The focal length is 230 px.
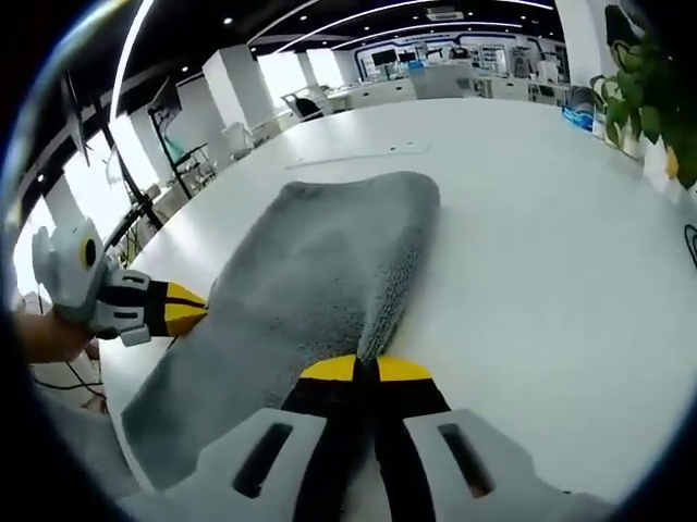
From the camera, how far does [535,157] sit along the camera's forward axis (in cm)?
24.0

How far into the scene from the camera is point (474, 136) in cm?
32.9

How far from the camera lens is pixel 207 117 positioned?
3356mm

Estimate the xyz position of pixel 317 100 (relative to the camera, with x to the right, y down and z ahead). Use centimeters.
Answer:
(-49.6, -179.6, 222.3)

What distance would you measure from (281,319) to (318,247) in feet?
0.216

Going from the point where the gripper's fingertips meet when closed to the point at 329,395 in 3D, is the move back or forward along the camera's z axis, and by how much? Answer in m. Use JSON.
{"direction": "back", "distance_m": 0.055}

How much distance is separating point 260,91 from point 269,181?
465.7 centimetres

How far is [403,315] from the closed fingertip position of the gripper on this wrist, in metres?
0.027

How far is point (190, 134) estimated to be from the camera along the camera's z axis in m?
3.155

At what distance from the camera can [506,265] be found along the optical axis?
0.142 metres

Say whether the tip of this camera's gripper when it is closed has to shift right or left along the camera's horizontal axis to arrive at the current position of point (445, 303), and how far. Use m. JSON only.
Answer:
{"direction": "right", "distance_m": 0.043}

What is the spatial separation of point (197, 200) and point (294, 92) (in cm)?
235.1

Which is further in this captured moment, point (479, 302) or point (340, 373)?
point (479, 302)

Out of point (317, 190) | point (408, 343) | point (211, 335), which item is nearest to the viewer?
point (408, 343)

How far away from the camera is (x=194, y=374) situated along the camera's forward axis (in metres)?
0.127

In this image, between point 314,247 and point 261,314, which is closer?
point 261,314

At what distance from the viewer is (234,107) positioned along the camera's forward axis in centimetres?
316.3

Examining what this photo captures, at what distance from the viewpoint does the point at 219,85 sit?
9.345 ft

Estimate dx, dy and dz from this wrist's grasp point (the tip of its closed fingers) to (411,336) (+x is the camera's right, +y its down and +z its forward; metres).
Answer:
(0.019, -0.006, 0.002)

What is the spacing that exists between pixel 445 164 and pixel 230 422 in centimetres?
34.0

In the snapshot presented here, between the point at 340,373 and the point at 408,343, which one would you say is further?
the point at 408,343

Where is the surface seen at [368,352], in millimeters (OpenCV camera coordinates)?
(4, 51, 112)

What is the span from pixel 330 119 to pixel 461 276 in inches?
35.01

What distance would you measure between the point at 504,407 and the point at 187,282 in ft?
1.141

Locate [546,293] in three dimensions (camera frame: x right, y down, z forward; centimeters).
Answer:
(12.5, 2.6, 11.6)

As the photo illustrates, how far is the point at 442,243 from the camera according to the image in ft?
0.577

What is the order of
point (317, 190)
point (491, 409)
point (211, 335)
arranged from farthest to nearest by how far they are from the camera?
1. point (317, 190)
2. point (211, 335)
3. point (491, 409)
